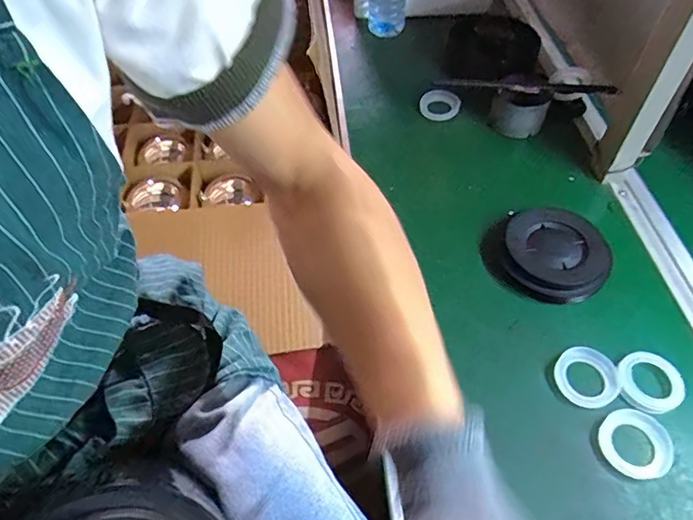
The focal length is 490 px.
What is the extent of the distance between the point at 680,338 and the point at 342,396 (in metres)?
0.361

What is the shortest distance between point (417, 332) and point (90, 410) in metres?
0.248

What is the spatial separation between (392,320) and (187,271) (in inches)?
10.95

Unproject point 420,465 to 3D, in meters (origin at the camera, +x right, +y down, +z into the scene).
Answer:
(0.031, 0.085, 0.205)

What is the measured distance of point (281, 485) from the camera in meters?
0.333

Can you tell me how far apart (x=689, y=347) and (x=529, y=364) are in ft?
0.549

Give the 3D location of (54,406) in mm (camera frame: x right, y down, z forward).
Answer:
(-175, 88, 296)

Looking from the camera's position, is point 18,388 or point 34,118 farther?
point 18,388

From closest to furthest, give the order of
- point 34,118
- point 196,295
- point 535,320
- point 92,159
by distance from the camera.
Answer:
point 34,118, point 92,159, point 196,295, point 535,320

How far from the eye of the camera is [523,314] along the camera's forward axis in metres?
0.524

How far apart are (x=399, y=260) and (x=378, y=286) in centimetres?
2.7

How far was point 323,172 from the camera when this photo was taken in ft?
0.989

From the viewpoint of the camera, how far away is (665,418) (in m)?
0.457

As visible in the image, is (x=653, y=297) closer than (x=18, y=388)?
No

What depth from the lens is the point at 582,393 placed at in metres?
0.473

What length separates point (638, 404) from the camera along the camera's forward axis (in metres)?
0.460

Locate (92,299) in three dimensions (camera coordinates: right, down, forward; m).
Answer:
(-0.171, 0.027, 0.331)

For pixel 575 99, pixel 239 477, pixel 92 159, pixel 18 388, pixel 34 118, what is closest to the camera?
pixel 34 118

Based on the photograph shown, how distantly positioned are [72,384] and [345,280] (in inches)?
7.26

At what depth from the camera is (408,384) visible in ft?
0.779

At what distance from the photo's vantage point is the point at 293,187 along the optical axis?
31.3 cm

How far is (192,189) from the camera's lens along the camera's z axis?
0.739 metres

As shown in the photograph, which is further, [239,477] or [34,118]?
[239,477]
